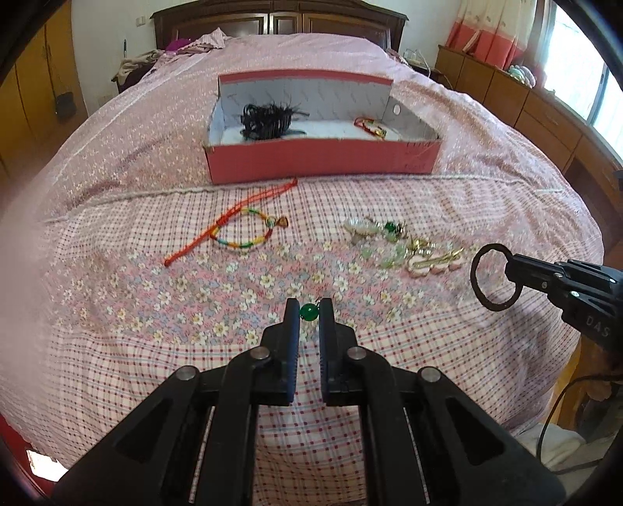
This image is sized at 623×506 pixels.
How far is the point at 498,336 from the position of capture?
0.457 ft

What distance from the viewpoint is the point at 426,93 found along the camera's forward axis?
1.743ft

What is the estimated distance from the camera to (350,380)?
0.064m

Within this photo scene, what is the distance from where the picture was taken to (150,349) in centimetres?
12.6

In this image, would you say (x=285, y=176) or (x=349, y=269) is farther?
(x=285, y=176)

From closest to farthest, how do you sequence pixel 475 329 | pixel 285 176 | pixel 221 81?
1. pixel 475 329
2. pixel 285 176
3. pixel 221 81

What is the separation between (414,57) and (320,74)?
2.039 m

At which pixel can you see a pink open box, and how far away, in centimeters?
(323, 166), 23.7 centimeters

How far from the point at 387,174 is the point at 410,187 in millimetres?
32

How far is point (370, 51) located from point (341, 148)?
5.104ft

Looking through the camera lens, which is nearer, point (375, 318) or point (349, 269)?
point (375, 318)

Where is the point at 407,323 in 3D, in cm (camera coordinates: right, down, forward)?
(7.1, 5.4, 15.5)

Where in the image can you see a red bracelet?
(370, 127)

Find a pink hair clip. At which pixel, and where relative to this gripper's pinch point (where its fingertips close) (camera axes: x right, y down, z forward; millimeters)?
(436,262), offset (114, -22, 59)

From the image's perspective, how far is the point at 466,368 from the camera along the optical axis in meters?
0.128

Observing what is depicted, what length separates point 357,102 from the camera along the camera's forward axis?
1.098ft

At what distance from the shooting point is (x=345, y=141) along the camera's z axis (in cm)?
21.3

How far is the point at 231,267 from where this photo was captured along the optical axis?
6.96 inches

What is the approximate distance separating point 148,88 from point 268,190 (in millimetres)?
783

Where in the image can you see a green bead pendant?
[308,312]

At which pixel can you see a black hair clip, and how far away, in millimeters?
[267,121], 261 millimeters

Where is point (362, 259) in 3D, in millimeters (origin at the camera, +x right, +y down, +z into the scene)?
(44, 8, 187)
